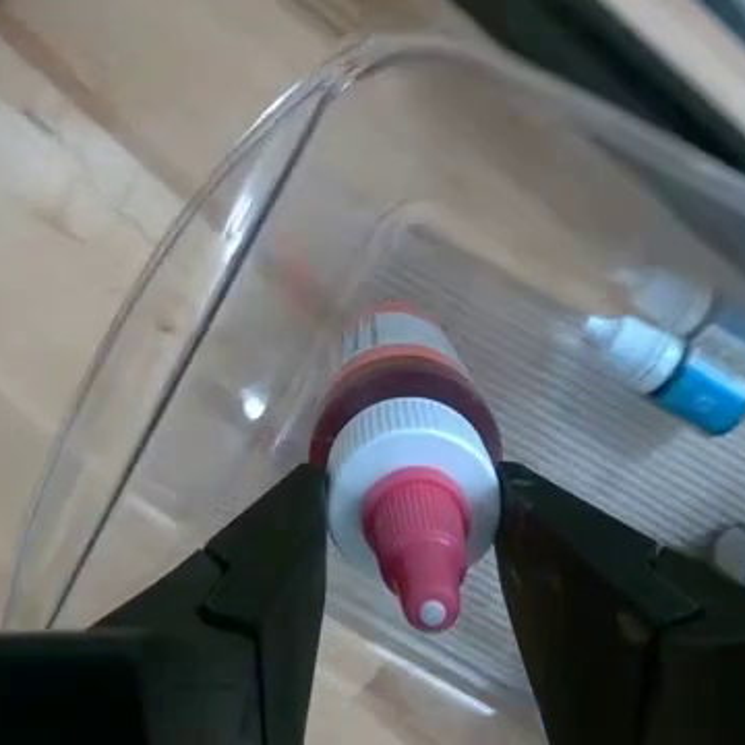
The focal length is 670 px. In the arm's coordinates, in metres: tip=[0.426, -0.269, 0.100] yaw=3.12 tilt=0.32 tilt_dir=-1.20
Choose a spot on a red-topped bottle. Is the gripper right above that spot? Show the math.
Red-topped bottle: pixel (400, 466)
Spot straight below the gripper: (411, 488)
Error right in the picture ≈ -0.001 m
Error up in the picture ≈ 0.006 m
Picture right, in the arm's axes = (cos(yaw), sin(yaw)) = (cos(3.12), sin(3.12)) = (-1.000, 0.022)
Picture up, in the arm's axes = (-sin(yaw), cos(yaw)) = (-0.022, -1.000)
Move = error right × picture right + error up × picture up = -0.001 × (-1.000, 0.022) + 0.006 × (-0.022, -1.000) = (0.001, -0.006) m
New position = tip + move = (0.426, -0.269) + (0.001, -0.006) = (0.427, -0.275) m
Distance to move = √(0.001² + (-0.006)²) = 0.006 m
Lined up (within 0.02 m)? 0.006 < 0.02, so yes
